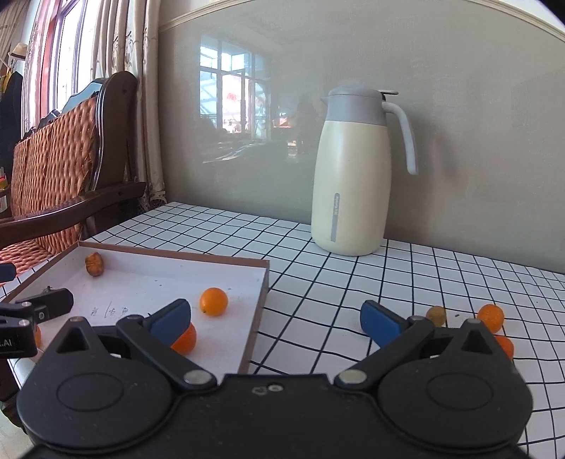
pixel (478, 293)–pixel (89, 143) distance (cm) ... 91.4
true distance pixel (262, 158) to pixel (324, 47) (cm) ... 28.9
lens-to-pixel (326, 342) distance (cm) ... 25.7
